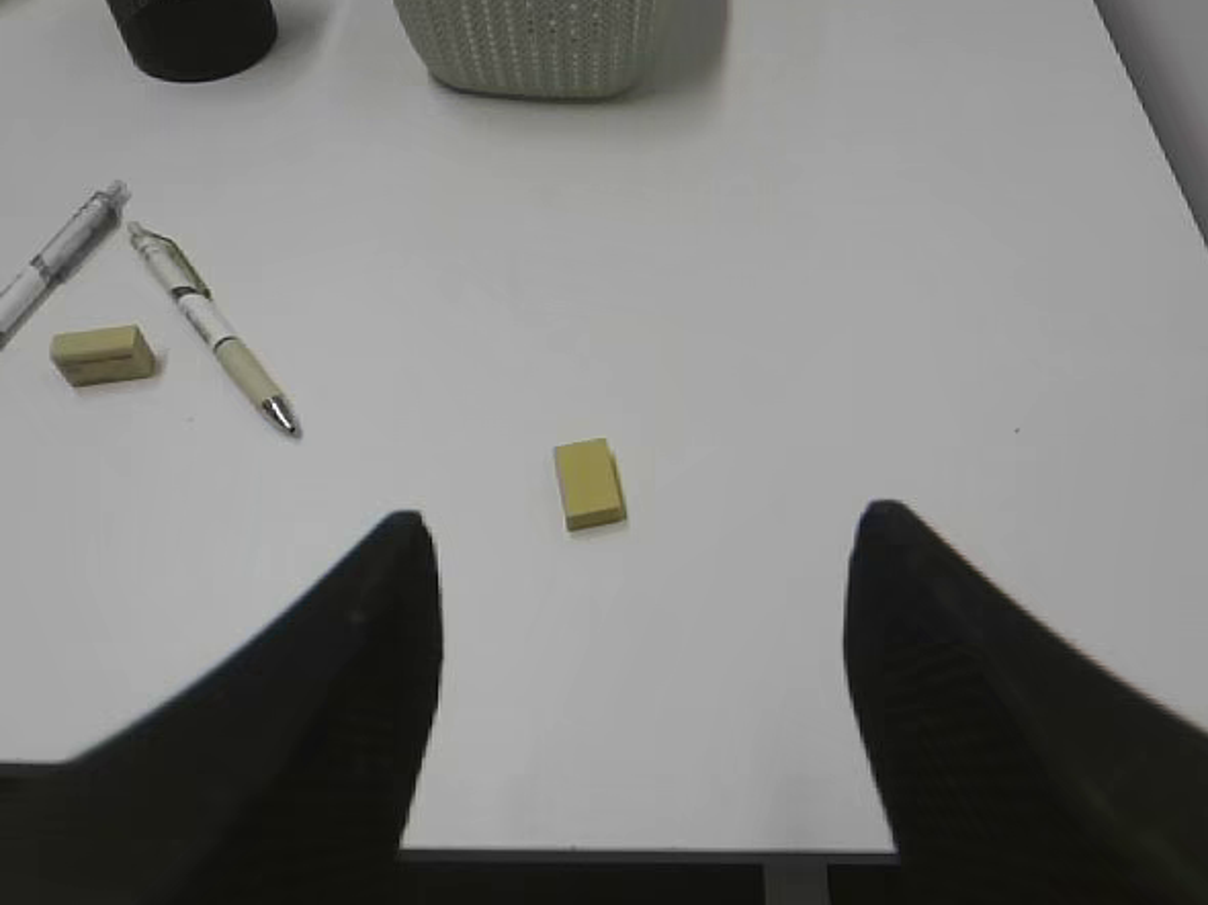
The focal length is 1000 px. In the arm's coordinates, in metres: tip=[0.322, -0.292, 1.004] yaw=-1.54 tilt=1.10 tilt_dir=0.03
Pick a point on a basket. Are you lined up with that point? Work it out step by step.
Basket: pixel (543, 15)
Where the gripper would land if lowered straight down: below the image
Gap right in the image ≈ -0.042 m
Gap up in the image ≈ 0.374 m
Image right, in the arm's axes = (cos(yaw), sin(yaw)) = (cos(-1.54), sin(-1.54)) = (0.031, -1.000)
Image up, in the arm's axes = (-sin(yaw), cos(yaw)) = (1.000, 0.031)
Move = gap right * image right + gap up * image up = -0.042 * (0.031, -1.000) + 0.374 * (1.000, 0.031) = (0.373, 0.054) m
Goal = tip + move = (0.322, -0.292) + (0.373, 0.054) = (0.695, -0.238) m
Distance to move = sqrt(0.373^2 + 0.054^2) = 0.377 m
Lined up (within 0.02 m)? 0.377 >= 0.02, so no
